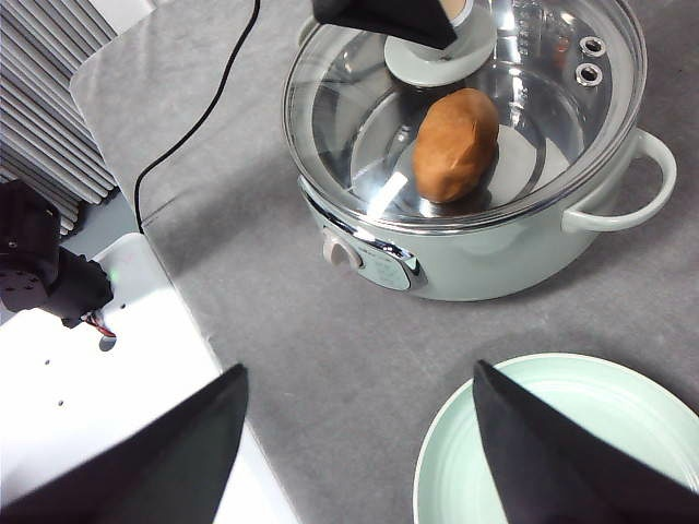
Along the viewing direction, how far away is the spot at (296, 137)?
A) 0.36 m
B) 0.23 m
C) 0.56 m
A) 0.36 m

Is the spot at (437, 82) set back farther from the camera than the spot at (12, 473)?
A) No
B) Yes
A) No

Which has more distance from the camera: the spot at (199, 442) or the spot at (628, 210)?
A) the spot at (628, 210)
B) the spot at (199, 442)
A) the spot at (628, 210)

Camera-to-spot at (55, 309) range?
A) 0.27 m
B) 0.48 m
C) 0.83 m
B) 0.48 m

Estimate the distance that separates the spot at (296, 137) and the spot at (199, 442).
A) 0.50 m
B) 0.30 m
B) 0.30 m

